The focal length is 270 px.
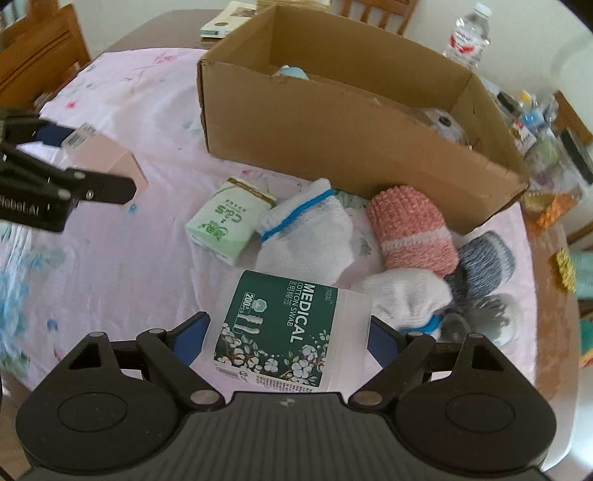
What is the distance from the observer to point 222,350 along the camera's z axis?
12.0 cm

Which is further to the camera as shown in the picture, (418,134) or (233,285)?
(418,134)

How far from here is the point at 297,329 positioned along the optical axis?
4.94 inches

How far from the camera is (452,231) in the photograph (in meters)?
0.256

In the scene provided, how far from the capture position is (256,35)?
23.3cm

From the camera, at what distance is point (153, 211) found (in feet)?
0.722

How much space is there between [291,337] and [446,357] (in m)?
0.069

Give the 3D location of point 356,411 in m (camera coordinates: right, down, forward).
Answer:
(0.015, 0.035, 0.053)

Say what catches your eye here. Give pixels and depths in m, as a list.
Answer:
- grey sock [482, 263]: 0.205 m
- green tissue packet [226, 224]: 0.201 m
- rolled pink sock [411, 229]: 0.209 m
- cardboard box [333, 125]: 0.184 m
- cotton swab pack [281, 333]: 0.124 m

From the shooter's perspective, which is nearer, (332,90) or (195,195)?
(332,90)

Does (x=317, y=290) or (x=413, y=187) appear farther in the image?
(x=413, y=187)

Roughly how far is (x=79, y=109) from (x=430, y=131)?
0.415 metres

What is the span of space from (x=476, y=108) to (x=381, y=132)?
0.215 meters

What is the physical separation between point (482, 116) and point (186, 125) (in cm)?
35.0

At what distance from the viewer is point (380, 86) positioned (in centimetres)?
32.5

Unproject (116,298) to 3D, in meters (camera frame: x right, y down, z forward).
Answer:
(-0.134, 0.035, 0.185)

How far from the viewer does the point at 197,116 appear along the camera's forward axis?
27.6cm

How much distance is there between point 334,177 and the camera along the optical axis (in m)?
0.238
